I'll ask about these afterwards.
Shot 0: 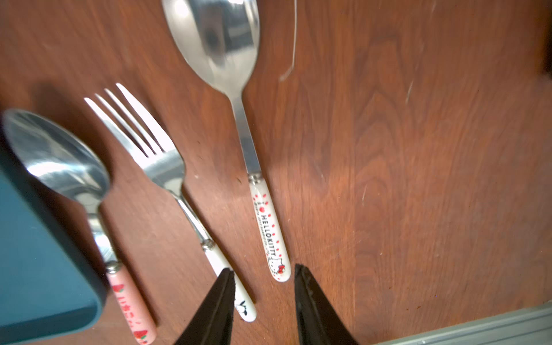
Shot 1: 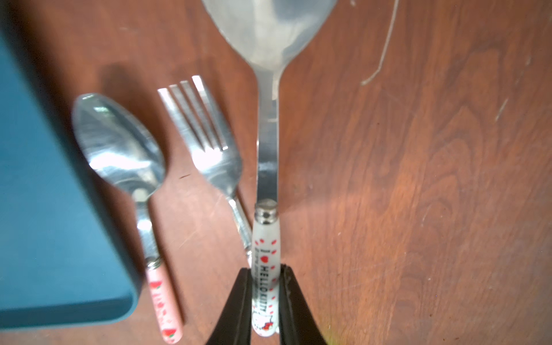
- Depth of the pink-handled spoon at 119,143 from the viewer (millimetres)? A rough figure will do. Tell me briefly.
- Roughly 81 millimetres.
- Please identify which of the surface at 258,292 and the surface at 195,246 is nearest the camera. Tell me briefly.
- That's the surface at 258,292.
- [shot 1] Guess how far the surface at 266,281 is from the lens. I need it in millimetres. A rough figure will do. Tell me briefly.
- Its depth is about 81 millimetres.
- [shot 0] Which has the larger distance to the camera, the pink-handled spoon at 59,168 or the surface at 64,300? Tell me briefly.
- My answer is the surface at 64,300.
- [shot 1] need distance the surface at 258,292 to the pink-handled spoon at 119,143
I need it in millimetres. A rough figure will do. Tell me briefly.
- Somewhere around 83 millimetres.
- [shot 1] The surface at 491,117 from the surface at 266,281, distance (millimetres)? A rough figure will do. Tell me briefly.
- roughly 131 millimetres
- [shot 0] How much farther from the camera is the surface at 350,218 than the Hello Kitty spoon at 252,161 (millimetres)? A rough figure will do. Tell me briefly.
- Just about 28 millimetres.
